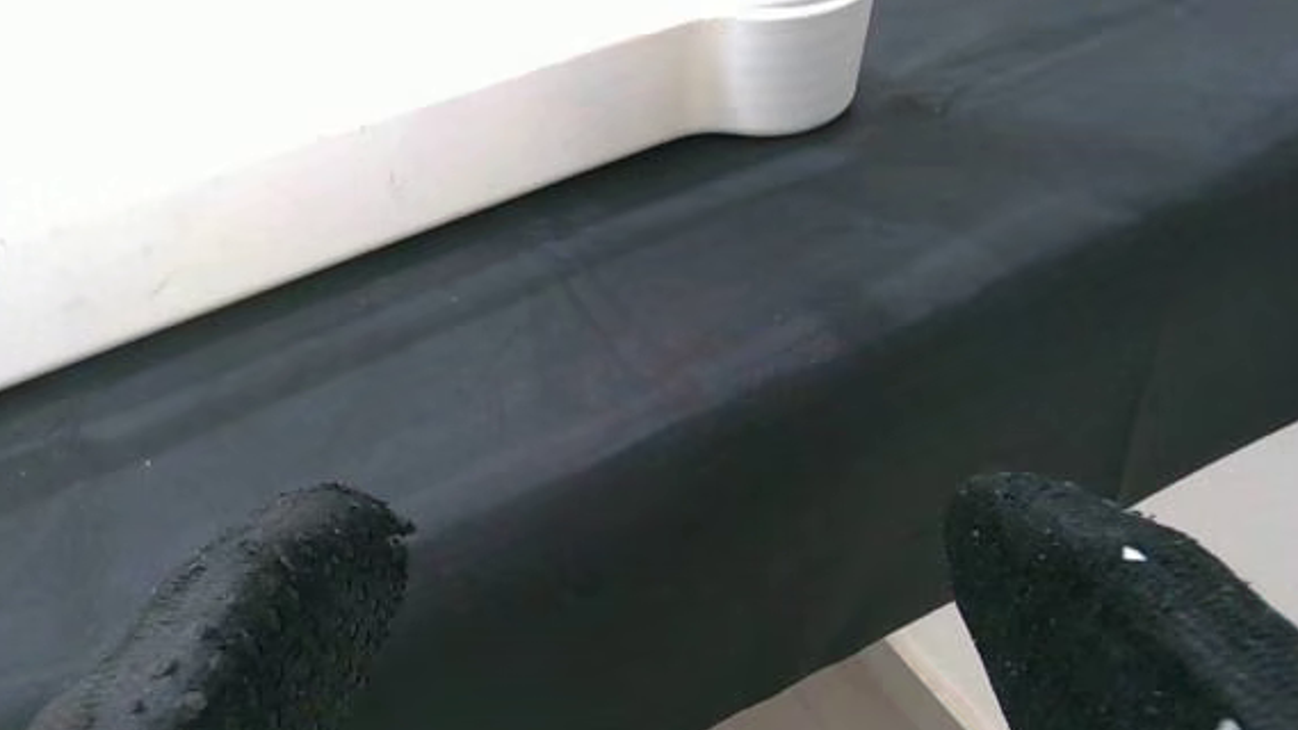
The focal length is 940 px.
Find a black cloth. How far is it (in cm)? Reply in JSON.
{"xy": [674, 400], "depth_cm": 18.5}
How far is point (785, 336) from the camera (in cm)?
19.5
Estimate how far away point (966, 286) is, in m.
0.201
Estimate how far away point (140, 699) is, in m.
0.061
